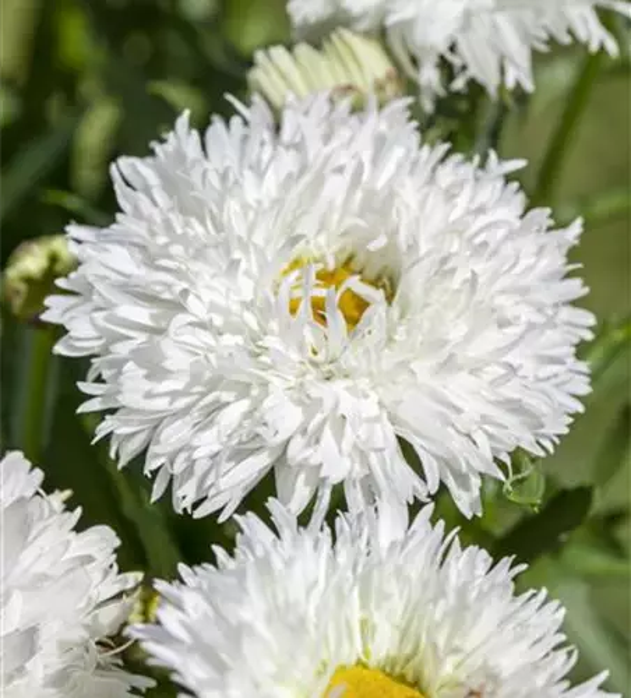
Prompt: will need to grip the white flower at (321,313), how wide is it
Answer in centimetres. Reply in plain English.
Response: I'd say 8.3 centimeters.

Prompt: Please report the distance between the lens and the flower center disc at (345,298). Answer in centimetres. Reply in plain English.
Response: It's about 34.9 centimeters away.

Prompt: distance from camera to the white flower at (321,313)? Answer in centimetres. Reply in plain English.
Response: It's 34.0 centimeters away.

